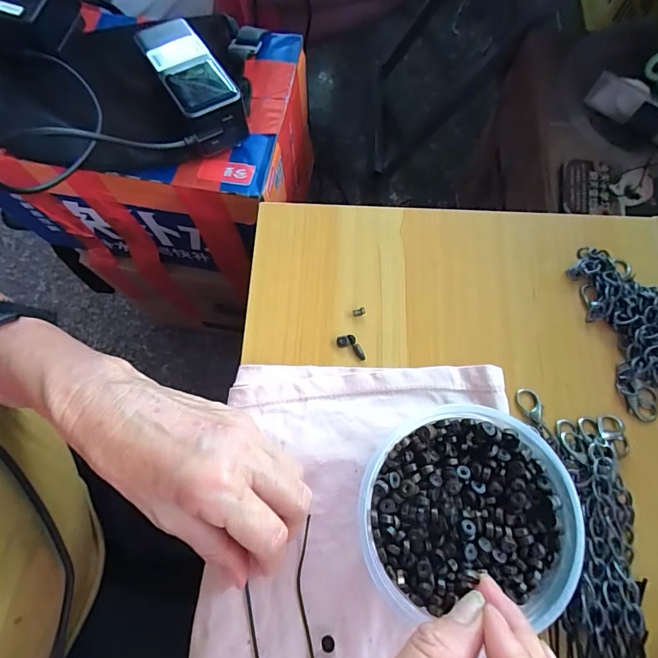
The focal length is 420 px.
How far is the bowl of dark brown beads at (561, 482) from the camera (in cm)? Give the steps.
Edge pixels: (430, 409), (430, 619)
True span ≈ 11.8 cm
Span in pixels = 619 - 409 = 210 px
Distance from the camera = focal length · true span / span in pixels = 420 · 11.8 / 210 = 23.6 cm
